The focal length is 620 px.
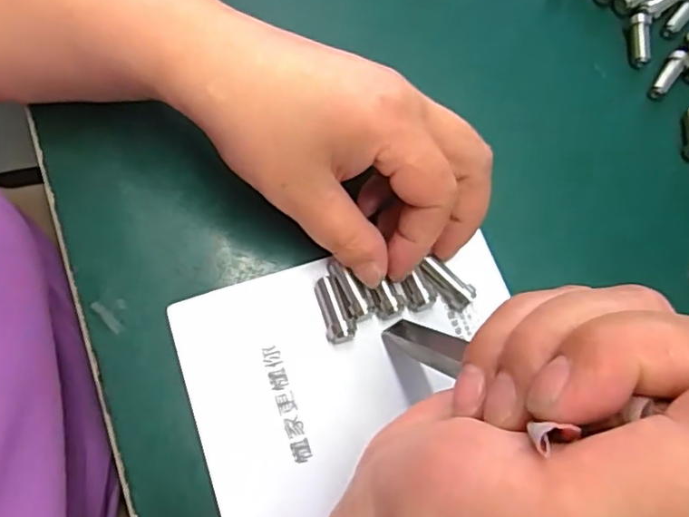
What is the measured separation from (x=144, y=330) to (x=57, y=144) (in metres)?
0.097

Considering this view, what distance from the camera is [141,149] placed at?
0.906 feet

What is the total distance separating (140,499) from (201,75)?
15.7cm

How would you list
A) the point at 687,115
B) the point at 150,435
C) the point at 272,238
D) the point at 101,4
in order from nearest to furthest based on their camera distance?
1. the point at 101,4
2. the point at 150,435
3. the point at 272,238
4. the point at 687,115

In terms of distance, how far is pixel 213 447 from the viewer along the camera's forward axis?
0.778 feet

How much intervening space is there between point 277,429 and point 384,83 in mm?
136

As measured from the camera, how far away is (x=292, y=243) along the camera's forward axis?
0.268 m

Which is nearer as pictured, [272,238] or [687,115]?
[272,238]

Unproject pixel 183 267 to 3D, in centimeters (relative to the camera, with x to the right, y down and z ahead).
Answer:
(-6.8, 0.4, 26.0)

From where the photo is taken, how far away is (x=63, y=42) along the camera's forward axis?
22.4 centimetres

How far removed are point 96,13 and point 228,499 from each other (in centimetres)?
18.4

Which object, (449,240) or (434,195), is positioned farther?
(449,240)

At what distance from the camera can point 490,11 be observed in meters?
0.353

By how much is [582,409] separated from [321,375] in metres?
0.137

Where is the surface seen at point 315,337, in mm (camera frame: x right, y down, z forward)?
(-12, 33, 255)

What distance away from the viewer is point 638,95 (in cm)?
31.0

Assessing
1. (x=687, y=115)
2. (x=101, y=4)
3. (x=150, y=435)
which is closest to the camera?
(x=101, y=4)

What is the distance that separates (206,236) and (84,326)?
61mm

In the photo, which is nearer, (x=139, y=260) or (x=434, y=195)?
(x=434, y=195)

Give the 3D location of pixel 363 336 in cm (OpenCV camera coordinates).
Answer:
(0.8, 3.2, 25.7)

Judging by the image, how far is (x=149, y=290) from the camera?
0.254 metres

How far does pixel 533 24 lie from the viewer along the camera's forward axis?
0.337 meters

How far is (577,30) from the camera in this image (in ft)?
1.065
